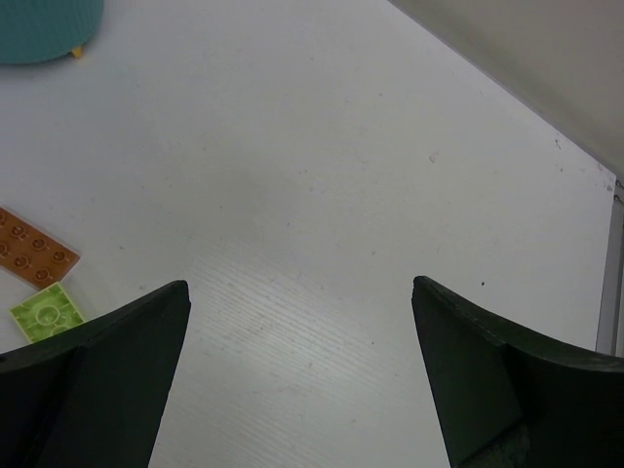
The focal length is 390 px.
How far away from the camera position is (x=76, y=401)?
79 mm

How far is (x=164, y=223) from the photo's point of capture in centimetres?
30.9

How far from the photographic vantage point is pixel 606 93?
1.659ft

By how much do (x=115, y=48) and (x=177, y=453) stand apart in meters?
0.339

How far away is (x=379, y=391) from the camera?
0.328 m

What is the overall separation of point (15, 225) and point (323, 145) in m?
0.262

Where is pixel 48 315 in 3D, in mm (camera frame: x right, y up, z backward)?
(-172, -51, -246)

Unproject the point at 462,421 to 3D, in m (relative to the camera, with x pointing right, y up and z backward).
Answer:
(0.038, -0.048, -0.099)

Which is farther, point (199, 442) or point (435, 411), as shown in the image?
point (435, 411)

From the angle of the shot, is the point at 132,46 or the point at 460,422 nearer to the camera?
the point at 460,422

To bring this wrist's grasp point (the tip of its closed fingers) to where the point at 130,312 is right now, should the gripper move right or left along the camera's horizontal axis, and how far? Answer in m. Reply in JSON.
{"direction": "left", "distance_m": 0.046}

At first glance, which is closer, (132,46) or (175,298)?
(175,298)

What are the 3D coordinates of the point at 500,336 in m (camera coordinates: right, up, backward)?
(0.042, -0.022, -0.086)

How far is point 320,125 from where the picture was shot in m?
0.392

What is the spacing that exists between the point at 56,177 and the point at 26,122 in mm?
52

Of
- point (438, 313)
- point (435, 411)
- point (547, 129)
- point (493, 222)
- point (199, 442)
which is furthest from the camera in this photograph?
point (547, 129)

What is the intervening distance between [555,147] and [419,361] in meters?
0.370

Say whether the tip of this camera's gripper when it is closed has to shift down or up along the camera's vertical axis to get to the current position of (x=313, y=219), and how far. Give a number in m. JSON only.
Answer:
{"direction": "up", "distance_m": 0.035}

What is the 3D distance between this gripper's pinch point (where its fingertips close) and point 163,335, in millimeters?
52

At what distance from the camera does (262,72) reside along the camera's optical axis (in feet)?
1.273

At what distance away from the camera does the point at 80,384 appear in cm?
8.0

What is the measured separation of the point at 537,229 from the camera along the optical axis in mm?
455

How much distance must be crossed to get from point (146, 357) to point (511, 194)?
18.01 inches

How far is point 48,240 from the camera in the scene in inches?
10.56

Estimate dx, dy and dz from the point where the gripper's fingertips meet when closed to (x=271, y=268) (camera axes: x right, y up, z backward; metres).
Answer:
(-0.031, -0.008, -0.179)

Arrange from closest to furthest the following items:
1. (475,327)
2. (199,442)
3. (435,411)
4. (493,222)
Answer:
(475,327) < (199,442) < (435,411) < (493,222)

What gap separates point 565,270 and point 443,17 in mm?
366
